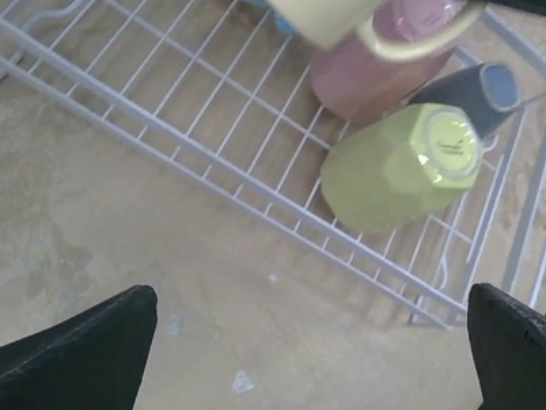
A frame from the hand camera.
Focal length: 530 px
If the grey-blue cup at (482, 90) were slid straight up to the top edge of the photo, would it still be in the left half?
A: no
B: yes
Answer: A
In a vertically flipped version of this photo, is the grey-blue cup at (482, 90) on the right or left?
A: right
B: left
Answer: A
